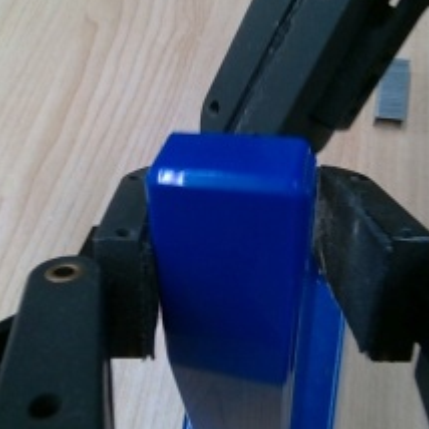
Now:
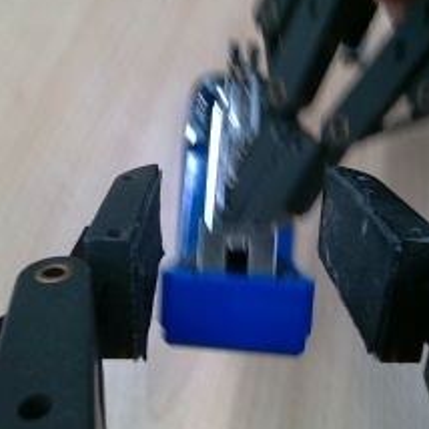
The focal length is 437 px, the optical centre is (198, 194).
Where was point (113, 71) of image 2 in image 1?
[102, 164]
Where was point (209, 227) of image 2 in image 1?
moved
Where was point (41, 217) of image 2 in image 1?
hidden
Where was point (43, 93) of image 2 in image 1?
[26, 199]
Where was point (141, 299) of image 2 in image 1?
on the gripper
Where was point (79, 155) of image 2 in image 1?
hidden
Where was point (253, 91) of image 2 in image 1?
moved
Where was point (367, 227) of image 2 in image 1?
on the gripper
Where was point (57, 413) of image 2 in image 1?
on the gripper
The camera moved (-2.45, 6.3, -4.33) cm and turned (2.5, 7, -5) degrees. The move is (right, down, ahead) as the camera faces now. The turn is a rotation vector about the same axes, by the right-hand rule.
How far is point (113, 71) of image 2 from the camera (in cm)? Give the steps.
Match in image 1: (102, 164)
Lens distortion: small
With the camera's turn undone = (102, 164) rotated by (-2.5, -7, 5) degrees = (47, 172)
Parallax in y = 172 - 71 = 101 px
Pixels from centre = 172 - 194 = -22 px
Depth = (focal length * move down - pixels from centre * move ahead) / parallax = (437 * 6.3 - (-22) * (-4.33)) / 101 = (2753.1 - 95.26) / 101 = 2657.84 / 101 = 26.3 cm
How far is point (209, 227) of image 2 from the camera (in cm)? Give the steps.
Match in image 1: it moved, so can't triangulate
Depth by eye ≈ 13.6 cm
